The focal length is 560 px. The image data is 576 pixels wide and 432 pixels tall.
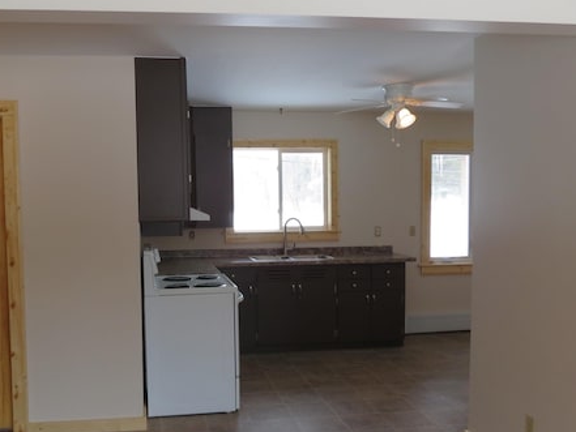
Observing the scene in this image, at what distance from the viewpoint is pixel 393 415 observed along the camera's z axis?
3917 millimetres

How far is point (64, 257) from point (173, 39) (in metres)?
1.51

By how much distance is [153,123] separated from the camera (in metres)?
3.64

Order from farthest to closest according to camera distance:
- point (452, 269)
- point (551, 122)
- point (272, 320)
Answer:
1. point (452, 269)
2. point (272, 320)
3. point (551, 122)

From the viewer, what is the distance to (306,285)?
549cm

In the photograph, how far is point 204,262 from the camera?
5370mm

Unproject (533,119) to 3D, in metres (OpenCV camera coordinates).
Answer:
(1.19, -0.46, 2.88)

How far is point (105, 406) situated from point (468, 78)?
143 inches

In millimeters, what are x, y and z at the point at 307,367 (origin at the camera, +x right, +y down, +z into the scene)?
(175, 1370, 5051)

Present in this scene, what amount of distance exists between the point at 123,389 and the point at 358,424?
1577 mm

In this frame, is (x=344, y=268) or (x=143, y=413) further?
(x=344, y=268)

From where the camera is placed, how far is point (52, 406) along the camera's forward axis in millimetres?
3471

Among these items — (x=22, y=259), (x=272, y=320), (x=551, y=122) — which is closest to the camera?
(x=551, y=122)

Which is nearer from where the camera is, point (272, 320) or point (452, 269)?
point (272, 320)

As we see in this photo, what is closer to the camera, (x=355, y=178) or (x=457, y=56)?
(x=457, y=56)

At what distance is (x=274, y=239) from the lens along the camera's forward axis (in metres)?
5.98

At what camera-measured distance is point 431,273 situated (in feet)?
21.0

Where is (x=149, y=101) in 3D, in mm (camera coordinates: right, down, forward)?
(-900, -744, 3631)

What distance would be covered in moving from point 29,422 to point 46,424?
0.11 meters

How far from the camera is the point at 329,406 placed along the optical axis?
407 centimetres

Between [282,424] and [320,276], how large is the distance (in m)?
2.02

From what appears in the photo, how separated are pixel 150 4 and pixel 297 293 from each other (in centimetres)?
391

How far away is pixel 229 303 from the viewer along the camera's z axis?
3.93 meters
